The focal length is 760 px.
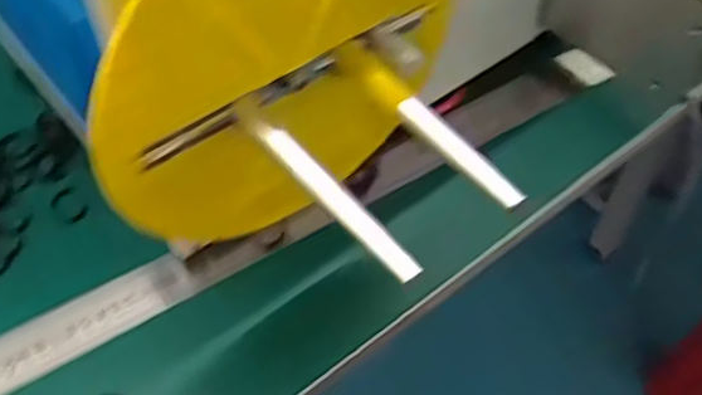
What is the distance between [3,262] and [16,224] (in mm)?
29

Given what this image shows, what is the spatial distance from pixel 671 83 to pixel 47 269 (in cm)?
44.3

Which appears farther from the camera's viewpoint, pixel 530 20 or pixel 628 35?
pixel 530 20

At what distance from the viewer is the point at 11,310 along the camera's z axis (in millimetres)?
486

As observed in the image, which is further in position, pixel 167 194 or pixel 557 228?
pixel 557 228

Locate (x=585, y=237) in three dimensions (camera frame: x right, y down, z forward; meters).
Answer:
(0.427, 0.073, 1.410)

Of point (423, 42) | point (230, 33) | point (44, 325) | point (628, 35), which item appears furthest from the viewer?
point (628, 35)

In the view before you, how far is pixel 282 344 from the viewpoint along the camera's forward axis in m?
0.719

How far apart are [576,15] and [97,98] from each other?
1.270 feet

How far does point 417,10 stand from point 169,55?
0.461 feet

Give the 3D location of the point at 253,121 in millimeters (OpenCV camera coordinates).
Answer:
(-44, -34, 344)

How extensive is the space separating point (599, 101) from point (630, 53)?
71mm

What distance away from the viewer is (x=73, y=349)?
462 millimetres

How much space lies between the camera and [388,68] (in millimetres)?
361

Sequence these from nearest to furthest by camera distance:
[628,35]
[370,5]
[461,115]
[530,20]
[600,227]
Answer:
[370,5] → [628,35] → [530,20] → [461,115] → [600,227]

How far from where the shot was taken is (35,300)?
0.491 metres

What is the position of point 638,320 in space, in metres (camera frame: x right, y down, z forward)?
(0.440, 0.189, 1.187)

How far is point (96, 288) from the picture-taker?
48.5 centimetres

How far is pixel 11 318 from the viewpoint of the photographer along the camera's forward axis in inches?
19.09

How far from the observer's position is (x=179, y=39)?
0.982 feet

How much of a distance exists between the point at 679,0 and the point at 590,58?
0.108m

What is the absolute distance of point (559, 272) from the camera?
150.9cm

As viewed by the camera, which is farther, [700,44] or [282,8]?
[700,44]
